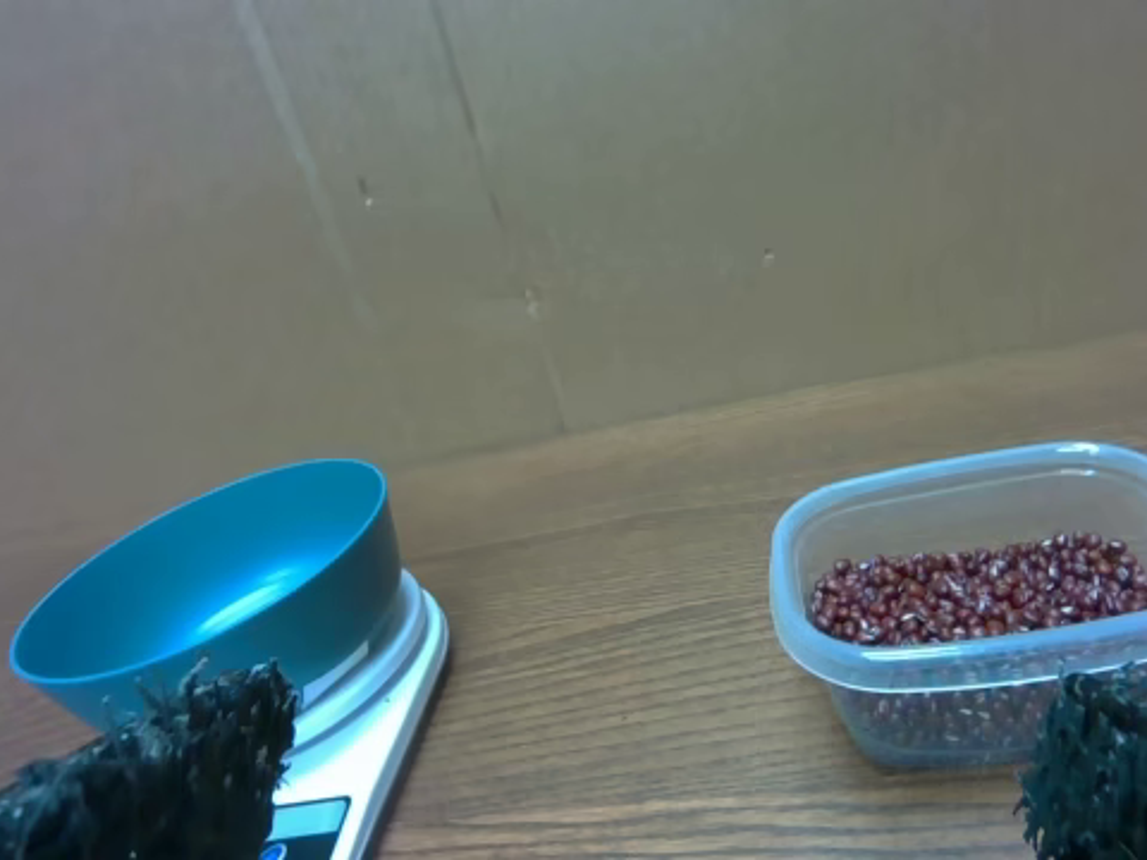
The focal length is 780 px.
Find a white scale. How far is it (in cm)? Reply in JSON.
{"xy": [369, 701], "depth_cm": 35.7}
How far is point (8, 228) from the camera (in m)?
0.624
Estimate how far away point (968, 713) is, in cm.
25.6
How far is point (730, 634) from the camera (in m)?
0.384
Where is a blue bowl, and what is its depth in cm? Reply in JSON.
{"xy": [252, 581], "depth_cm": 43.4}
